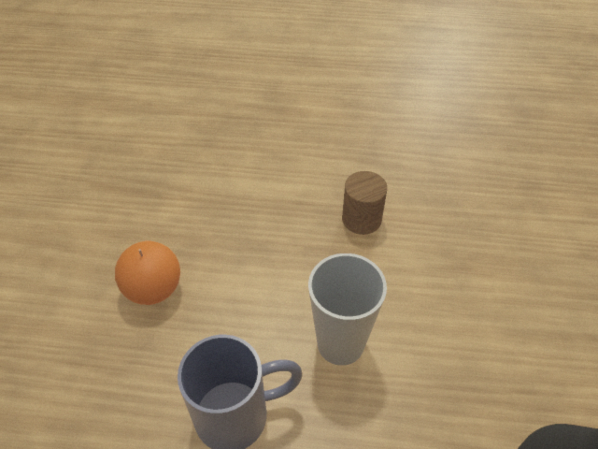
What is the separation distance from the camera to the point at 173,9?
100.7 centimetres

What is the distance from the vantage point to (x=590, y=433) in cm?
33.1

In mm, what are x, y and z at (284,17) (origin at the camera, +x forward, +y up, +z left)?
(993, 343, 24)

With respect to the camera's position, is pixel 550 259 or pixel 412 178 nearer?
pixel 550 259

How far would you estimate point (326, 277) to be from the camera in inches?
22.43

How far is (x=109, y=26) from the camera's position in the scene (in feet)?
3.21

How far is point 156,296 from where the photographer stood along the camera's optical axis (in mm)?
621

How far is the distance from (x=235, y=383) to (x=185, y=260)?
16.5 cm

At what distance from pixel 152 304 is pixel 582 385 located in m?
0.45

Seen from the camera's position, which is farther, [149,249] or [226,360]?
[149,249]

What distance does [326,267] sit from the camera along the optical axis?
0.56 m

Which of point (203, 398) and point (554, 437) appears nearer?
point (554, 437)

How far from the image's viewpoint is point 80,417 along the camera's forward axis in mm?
577

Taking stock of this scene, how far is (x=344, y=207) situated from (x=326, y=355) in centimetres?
18.3

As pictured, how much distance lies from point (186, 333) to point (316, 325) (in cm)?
15.2

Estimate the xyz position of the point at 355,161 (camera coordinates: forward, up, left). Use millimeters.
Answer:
(787, 83, -74)

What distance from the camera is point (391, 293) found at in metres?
0.66
